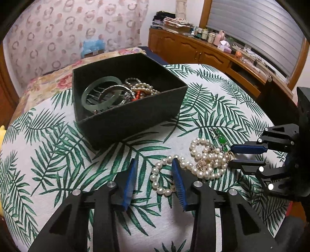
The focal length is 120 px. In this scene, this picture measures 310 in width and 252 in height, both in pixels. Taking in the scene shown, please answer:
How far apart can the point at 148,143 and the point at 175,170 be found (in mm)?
56

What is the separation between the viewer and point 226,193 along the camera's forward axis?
0.07 meters

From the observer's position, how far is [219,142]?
6.38 inches

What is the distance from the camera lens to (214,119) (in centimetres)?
18.9

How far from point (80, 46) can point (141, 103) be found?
194.8 centimetres

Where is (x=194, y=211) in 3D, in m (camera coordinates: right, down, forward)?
(0.044, 0.087, 0.105)

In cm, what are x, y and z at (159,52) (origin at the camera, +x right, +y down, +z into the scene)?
(7.3, -129.5, 163.5)

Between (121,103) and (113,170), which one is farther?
(121,103)

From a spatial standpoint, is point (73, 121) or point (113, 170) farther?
point (73, 121)

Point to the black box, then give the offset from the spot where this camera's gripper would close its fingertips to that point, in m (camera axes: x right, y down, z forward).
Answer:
(128, 118), offset (-0.027, -0.049, -0.012)

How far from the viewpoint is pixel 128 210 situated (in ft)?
0.33

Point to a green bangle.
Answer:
(101, 94)

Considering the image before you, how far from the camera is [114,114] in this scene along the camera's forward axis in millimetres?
103

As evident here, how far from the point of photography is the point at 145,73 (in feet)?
0.65

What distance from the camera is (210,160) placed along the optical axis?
0.14 m

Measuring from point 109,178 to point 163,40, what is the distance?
1.95 m

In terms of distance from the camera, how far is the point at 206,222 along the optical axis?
0.04 meters

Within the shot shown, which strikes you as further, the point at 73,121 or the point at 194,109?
the point at 194,109

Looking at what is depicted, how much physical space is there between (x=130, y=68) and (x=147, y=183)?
0.19 meters
